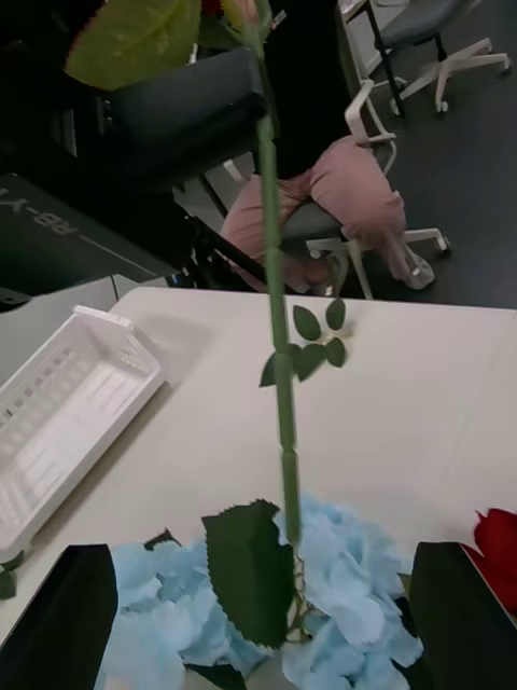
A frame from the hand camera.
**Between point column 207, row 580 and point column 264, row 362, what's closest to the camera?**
point column 207, row 580

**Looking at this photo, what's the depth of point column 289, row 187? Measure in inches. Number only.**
58.8

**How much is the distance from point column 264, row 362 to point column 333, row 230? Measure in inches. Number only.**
39.8

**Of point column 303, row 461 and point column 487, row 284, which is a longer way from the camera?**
point column 487, row 284

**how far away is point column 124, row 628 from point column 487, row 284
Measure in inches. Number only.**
59.5

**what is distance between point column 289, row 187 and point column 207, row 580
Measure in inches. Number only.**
54.4

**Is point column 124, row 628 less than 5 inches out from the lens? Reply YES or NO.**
NO

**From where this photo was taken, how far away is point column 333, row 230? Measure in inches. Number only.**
58.0

